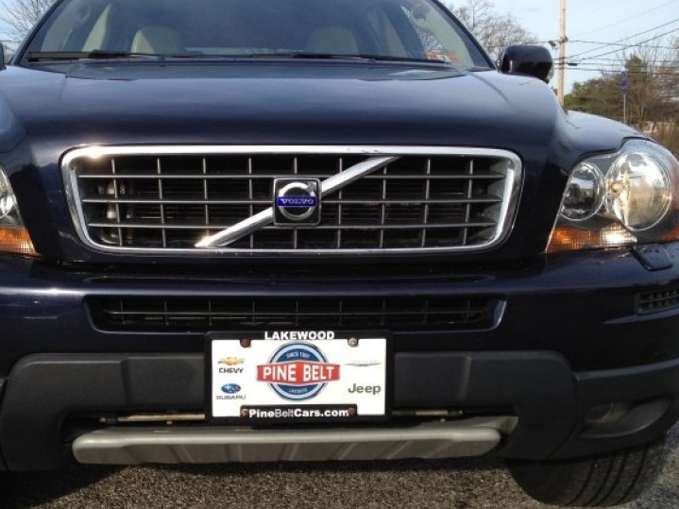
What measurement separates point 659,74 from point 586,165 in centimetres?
5566

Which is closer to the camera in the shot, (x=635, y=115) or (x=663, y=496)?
(x=663, y=496)

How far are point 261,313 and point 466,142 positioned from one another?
620 millimetres

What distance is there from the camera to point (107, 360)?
1.70m

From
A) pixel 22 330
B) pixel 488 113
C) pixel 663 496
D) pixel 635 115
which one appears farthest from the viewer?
pixel 635 115

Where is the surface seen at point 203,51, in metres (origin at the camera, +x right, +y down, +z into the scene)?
(-0.48, -0.71, 2.85)

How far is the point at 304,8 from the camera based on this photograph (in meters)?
3.19

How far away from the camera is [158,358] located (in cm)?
171

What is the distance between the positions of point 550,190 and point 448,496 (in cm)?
106

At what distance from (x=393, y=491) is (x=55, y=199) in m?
1.38

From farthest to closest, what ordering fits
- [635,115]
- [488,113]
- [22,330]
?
[635,115] → [488,113] → [22,330]

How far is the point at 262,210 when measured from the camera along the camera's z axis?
6.01 feet

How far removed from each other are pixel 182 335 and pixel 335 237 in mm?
416

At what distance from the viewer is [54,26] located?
3027mm

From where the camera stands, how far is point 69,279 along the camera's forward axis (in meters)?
1.74

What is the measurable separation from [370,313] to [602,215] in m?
0.63

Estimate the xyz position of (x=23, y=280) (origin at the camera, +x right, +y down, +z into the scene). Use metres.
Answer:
(-0.68, 0.06, 1.72)

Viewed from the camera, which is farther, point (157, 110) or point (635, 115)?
point (635, 115)

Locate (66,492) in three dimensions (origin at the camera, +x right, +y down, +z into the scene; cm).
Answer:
(-82, 72, 245)

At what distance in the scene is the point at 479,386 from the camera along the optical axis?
1.82 meters

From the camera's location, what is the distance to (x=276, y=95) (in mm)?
2013

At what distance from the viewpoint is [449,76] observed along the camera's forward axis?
8.26ft

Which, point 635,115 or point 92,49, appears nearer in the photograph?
point 92,49
